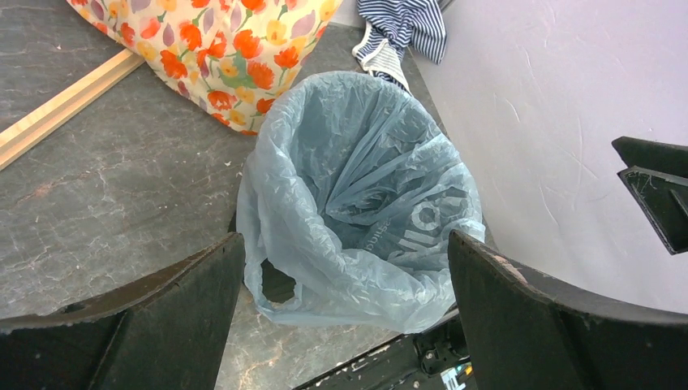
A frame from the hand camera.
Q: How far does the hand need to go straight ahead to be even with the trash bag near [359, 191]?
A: 9.8 inches.
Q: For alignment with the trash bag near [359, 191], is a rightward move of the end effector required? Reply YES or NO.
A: YES.
